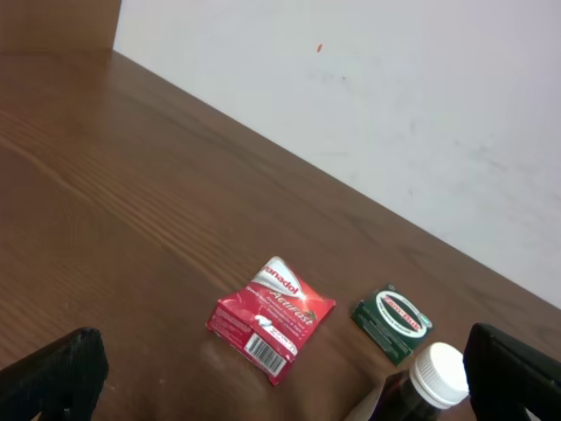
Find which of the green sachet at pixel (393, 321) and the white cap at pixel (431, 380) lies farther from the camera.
the green sachet
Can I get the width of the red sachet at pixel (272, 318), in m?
0.062m
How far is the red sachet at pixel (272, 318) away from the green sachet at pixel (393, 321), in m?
0.135m
